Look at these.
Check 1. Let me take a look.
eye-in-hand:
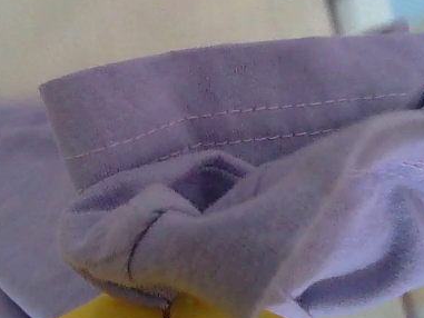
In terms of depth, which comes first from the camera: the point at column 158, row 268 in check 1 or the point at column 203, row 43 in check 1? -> point at column 158, row 268 in check 1
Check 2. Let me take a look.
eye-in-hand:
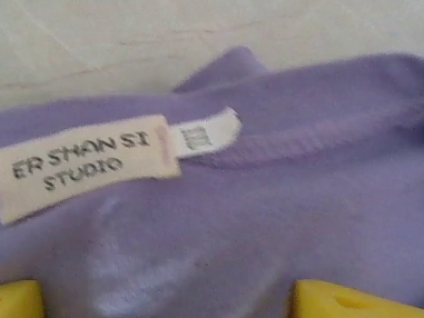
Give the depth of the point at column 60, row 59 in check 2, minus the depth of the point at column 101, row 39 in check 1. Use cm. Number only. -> -21.7
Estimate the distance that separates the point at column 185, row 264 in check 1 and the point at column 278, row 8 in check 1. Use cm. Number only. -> 60.3
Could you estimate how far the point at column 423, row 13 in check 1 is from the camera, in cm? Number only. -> 72.2
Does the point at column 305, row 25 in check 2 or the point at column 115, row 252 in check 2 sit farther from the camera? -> point at column 305, row 25 in check 2
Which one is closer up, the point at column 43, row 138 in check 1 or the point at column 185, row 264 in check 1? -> point at column 185, row 264 in check 1
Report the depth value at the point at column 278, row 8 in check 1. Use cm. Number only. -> 61.6
